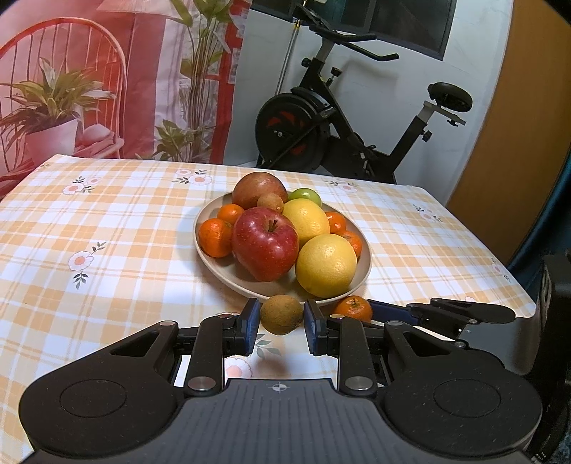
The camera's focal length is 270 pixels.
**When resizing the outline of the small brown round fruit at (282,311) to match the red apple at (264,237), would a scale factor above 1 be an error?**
no

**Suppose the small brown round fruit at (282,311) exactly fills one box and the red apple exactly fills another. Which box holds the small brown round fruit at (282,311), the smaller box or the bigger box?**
the smaller box

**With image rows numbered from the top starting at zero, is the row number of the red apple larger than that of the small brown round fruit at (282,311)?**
no

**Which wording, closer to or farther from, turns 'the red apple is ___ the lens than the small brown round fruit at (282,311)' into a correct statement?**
farther from

